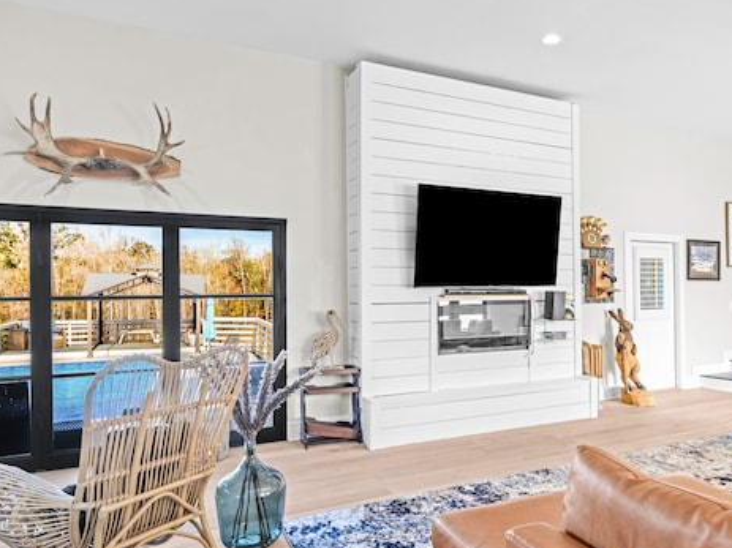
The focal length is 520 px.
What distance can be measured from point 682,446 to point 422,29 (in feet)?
12.9

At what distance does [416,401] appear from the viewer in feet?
14.4

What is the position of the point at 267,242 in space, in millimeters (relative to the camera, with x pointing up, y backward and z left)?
(268, -4582, 844)

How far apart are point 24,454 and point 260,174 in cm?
276

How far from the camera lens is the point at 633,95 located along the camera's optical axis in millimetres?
5310

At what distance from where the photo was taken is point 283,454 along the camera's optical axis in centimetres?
411

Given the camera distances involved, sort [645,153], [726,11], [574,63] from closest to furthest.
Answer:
[726,11] → [574,63] → [645,153]

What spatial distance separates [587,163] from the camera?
19.4 feet

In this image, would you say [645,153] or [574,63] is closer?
[574,63]

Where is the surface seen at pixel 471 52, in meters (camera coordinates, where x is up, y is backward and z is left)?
(1.88, -4.41, -0.91)

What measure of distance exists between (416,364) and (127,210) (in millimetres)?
2676

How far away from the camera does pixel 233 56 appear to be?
444cm

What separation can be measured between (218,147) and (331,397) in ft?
7.72

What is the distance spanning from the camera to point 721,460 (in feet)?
12.0

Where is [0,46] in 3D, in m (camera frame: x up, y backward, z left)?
(1.57, -3.83, 2.52)

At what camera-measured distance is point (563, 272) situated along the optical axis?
17.3 ft

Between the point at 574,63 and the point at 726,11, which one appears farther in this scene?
the point at 574,63

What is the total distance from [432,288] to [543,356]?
145 centimetres

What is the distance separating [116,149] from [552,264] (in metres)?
3.99

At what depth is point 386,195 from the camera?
454 cm

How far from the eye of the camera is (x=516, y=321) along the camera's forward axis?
5.02m

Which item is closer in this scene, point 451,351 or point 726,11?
point 726,11

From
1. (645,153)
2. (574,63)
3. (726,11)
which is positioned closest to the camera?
(726,11)
